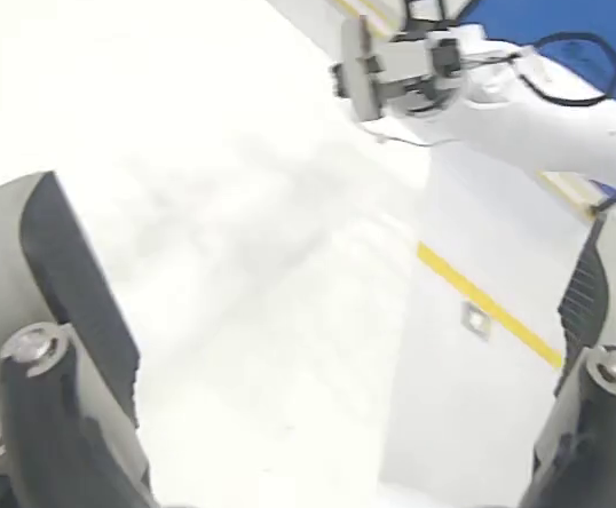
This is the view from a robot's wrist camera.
- Which is the far one, the spot at pixel <598, 198> or the spot at pixel <520, 32>?
- the spot at pixel <598, 198>
- Roughly how much farther back than the spot at pixel <462, 342> is the spot at pixel <466, 195>?
- 0.71 m
- How far is the spot at pixel <150, 111> from me, looking through this camera?
- 0.46 m
- Tell me if the spot at pixel <331, 134> is farther away than the spot at pixel <136, 205>.
- yep
